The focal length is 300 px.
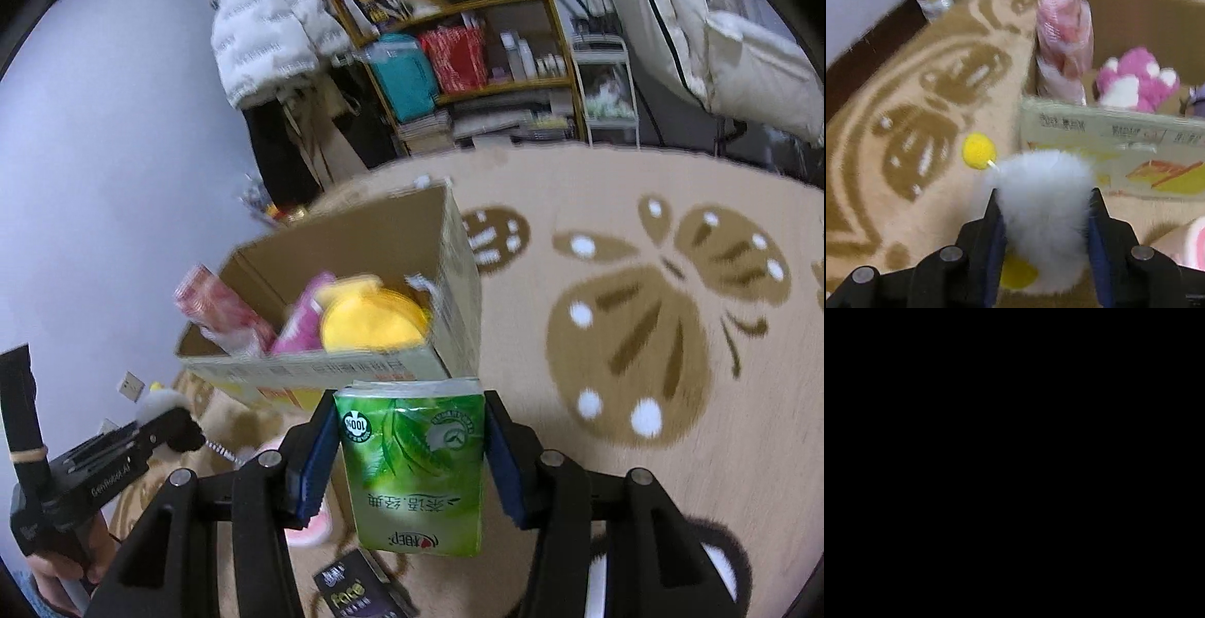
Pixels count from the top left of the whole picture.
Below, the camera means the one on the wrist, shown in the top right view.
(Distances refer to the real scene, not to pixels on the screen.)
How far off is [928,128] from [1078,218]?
218 millimetres

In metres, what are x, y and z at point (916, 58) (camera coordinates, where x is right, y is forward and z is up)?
(-0.131, 0.355, 0.120)

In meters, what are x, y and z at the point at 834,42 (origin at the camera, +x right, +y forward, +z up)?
(-0.691, 0.904, 0.388)

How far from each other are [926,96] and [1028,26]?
169 millimetres

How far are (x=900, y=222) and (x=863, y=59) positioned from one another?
1051mm

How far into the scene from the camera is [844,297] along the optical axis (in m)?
0.061

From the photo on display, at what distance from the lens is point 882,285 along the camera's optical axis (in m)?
0.073

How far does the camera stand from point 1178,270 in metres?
0.066

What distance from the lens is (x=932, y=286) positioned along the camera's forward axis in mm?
68

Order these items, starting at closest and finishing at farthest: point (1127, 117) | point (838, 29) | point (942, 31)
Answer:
point (1127, 117) < point (942, 31) < point (838, 29)

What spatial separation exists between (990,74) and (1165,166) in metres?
0.213

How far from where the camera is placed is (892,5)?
108.8cm

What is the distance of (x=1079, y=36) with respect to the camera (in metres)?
0.157

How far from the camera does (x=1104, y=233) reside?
3.43 inches

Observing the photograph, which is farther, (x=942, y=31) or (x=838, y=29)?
(x=838, y=29)

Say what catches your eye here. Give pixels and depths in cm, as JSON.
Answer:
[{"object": "pink wrapped roll", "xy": [1065, 48], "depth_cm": 16.1}, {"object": "cardboard box", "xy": [1175, 154], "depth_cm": 16.5}, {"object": "pink-and-white plush", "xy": [1132, 87], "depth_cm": 23.3}, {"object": "white fluffy plush toy", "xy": [1046, 212], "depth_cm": 10.4}, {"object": "pink-swirl roll cushion", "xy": [1204, 245], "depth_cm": 15.4}]

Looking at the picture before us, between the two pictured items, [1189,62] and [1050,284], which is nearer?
[1050,284]

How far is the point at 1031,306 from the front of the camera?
0.189 m
